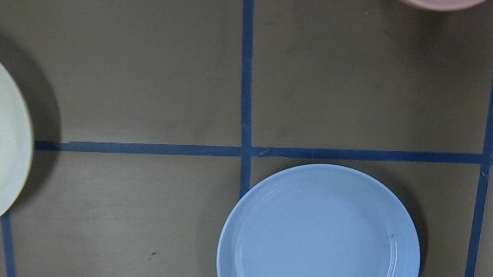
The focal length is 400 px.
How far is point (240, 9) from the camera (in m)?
0.378
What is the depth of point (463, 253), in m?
0.423
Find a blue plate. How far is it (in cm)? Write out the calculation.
Pixel: (318, 252)
Edge pixels: (217, 260), (419, 260)
Size in the image = 419 - 217 = 202 px
Physical size ≈ 20.2 cm
Depth = focal length · physical size / size in the image = 400 · 20.2 / 202 = 40.0 cm
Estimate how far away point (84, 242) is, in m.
0.425
